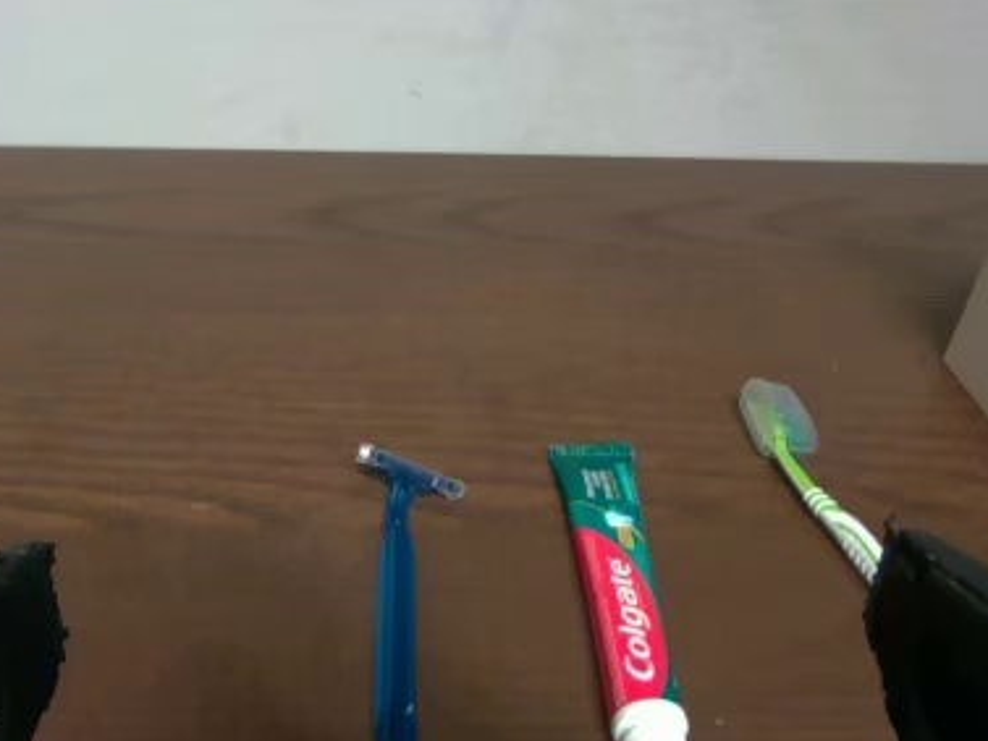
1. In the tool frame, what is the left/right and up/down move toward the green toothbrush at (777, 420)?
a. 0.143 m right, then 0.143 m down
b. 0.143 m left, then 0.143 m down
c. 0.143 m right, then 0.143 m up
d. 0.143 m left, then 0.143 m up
a
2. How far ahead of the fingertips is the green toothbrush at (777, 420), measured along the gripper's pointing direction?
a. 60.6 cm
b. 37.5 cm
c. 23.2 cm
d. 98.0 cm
c
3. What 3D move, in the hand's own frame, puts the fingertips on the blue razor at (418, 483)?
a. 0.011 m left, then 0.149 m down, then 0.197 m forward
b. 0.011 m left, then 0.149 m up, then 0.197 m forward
a
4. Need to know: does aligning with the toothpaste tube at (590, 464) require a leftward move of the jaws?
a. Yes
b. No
b
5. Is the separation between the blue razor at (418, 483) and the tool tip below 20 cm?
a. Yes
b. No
b
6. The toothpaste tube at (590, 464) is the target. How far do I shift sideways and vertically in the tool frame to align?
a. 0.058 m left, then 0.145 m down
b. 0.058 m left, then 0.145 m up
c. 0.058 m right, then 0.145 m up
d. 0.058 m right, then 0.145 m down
d
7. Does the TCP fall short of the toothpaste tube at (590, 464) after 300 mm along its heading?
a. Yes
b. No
b
